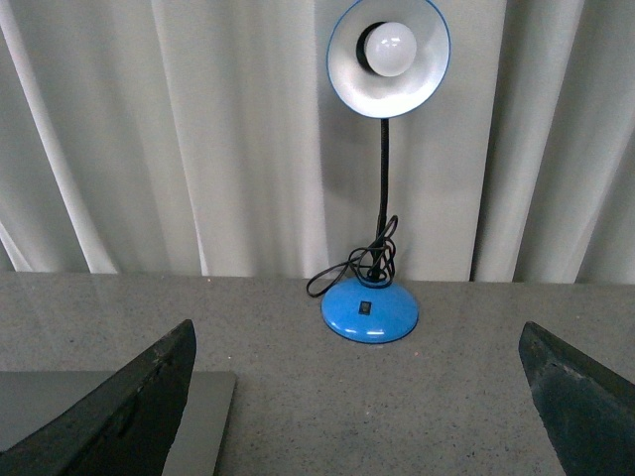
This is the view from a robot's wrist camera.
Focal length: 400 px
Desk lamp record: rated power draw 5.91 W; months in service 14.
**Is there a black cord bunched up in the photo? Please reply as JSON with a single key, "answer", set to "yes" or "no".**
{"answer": "yes"}

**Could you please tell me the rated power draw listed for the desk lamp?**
5.91 W

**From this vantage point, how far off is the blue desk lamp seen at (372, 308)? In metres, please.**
0.529

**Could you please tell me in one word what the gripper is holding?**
Nothing

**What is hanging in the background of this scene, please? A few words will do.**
A pale grey curtain

